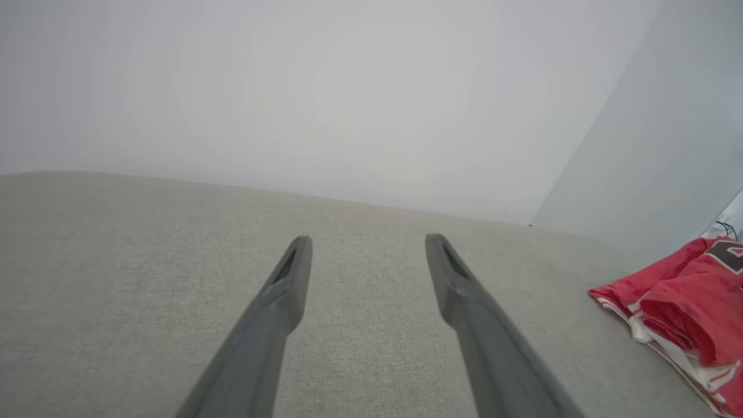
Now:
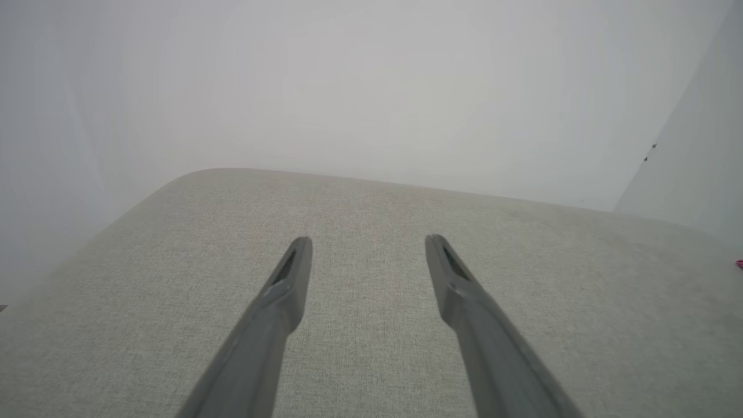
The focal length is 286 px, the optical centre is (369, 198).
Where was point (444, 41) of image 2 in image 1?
[371, 26]
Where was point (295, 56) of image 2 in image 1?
[169, 19]
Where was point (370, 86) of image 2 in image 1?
[277, 71]
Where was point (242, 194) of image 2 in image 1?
[51, 223]
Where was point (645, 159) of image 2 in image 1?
[565, 175]
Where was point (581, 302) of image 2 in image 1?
hidden
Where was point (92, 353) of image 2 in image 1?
out of view
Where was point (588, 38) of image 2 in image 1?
[525, 45]
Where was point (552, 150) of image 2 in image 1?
[482, 163]
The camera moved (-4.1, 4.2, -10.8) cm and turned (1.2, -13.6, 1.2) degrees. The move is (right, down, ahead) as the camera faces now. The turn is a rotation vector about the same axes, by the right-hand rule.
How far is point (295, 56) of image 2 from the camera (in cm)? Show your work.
Same point in image 1: (169, 19)
Lens distortion: too large to triangulate
Estimated depth ~ 55.5 cm
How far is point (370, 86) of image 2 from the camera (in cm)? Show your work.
Same point in image 1: (277, 71)
Lens distortion: small
With the camera's turn undone = (277, 71) rotated by (-1.2, 13.6, -1.2) degrees = (346, 85)
Parallax in x = 346 - 370 = -24 px
Pixels from centre = 346 - 369 = -23 px
Depth = (focal length * move right - pixels from centre * move ahead) / parallax = (286 * (-4.1) - (-23) * (-10.8)) / (-24) = (-1172.6 - 248.4) / (-24) = -1421 / (-24) = 59.2 cm
